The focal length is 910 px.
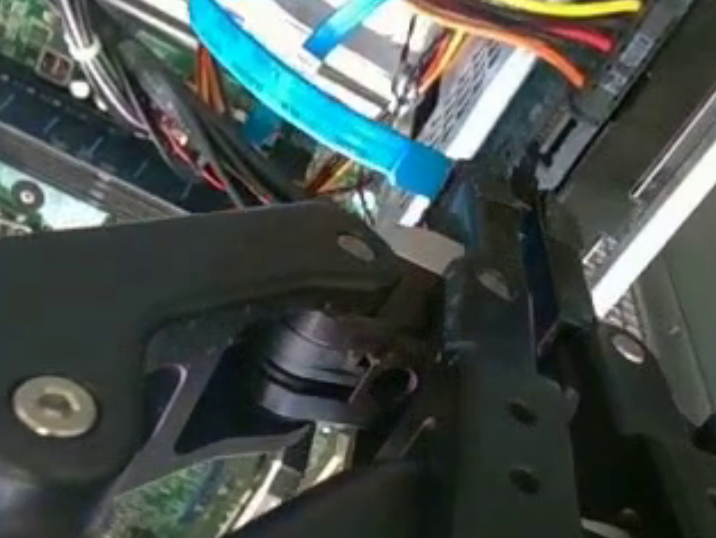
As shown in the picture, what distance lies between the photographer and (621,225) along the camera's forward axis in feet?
0.557

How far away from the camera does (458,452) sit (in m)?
0.081

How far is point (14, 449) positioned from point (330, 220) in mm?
56

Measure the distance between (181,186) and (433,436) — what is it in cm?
23.6

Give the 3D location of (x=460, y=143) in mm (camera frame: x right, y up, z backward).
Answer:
(20, 24, -171)

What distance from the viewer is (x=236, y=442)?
10.8cm

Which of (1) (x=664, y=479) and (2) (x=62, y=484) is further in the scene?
(1) (x=664, y=479)

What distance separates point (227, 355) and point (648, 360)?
5.7cm

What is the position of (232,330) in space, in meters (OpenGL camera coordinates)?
(-0.013, -0.007, -0.098)

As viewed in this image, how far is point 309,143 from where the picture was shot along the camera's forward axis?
31.5 cm

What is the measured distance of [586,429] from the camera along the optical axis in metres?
0.113

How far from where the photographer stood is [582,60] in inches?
5.80

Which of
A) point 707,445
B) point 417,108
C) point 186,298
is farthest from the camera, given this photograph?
point 417,108

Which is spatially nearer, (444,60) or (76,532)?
(76,532)

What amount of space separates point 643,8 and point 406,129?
0.103 m

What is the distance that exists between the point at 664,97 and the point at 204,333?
9.9 cm

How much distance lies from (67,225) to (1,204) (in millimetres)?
24

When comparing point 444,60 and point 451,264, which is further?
point 444,60

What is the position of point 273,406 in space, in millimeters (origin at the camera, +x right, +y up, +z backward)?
(-10, -16, -109)

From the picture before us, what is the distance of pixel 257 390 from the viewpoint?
0.109m

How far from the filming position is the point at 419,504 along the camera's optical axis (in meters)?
0.082

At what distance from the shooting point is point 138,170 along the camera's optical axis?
1.009 ft

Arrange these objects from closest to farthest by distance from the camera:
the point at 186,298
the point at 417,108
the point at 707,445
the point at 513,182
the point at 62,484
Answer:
the point at 62,484 → the point at 186,298 → the point at 707,445 → the point at 513,182 → the point at 417,108
